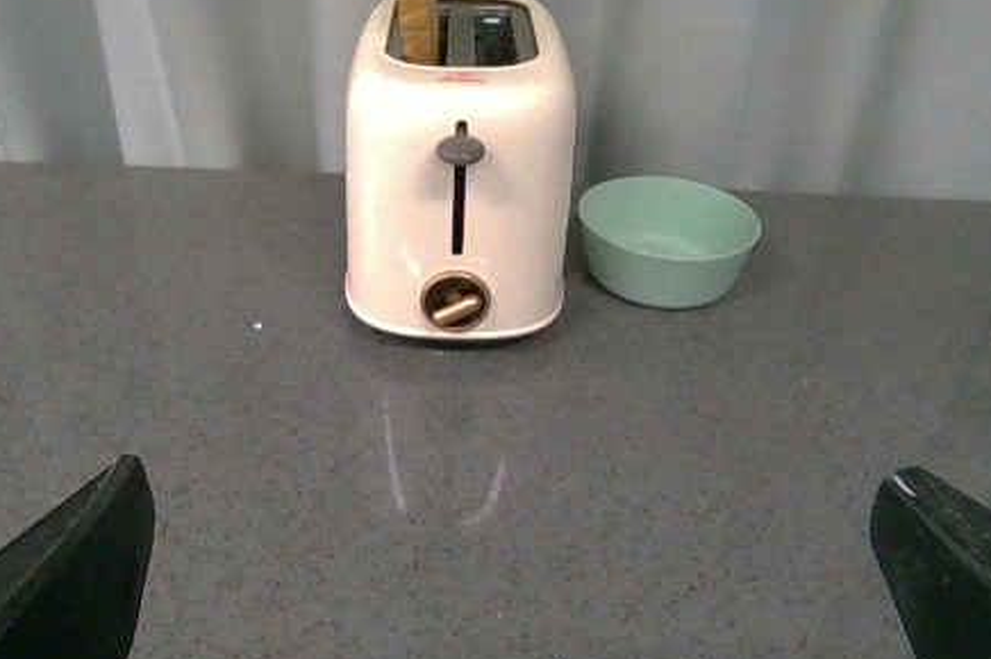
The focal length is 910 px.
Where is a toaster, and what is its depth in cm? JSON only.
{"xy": [457, 144], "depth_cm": 45.6}
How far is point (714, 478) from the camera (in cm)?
45.9
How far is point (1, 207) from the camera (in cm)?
72.1
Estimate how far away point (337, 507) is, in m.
0.44
